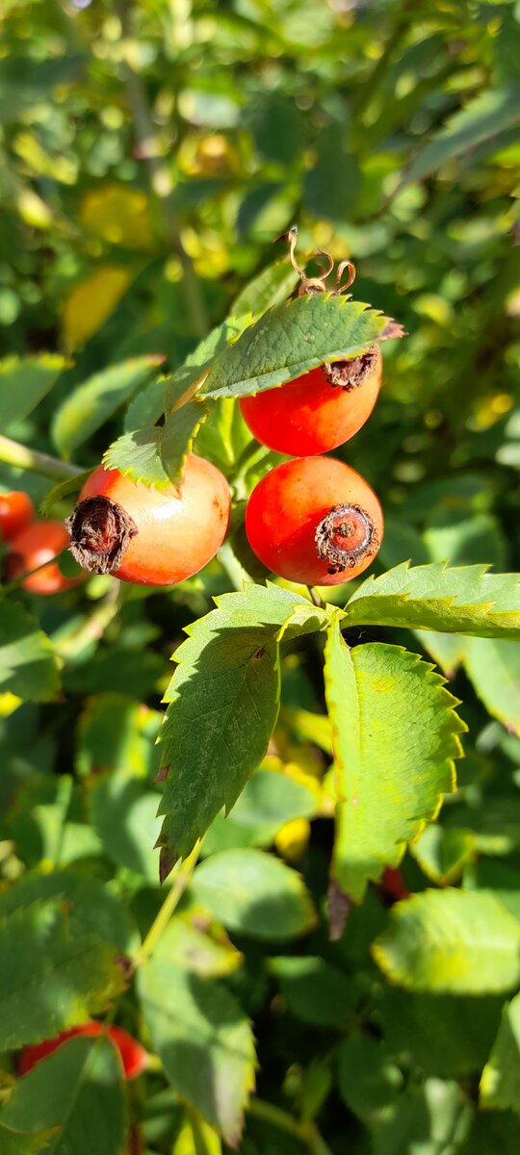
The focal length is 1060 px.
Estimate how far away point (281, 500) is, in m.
0.111
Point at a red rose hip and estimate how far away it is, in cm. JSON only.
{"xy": [150, 525], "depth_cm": 10.7}
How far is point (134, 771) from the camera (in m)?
0.176
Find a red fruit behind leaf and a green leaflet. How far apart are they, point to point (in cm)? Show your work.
Red fruit behind leaf: at (89, 1028), depth ≈ 15.8 cm
Green leaflet: at (221, 708), depth ≈ 10.8 cm
Offset in the image plane ≈ 5.8 cm
Depth offset = 15.8 − 10.8 = 5.0 cm
Distance = √(offset in the image plane² + depth offset²) = √(5.8² + 5.0²) = 7.7 cm
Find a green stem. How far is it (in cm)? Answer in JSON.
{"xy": [168, 906], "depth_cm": 16.1}
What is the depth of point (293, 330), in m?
0.101
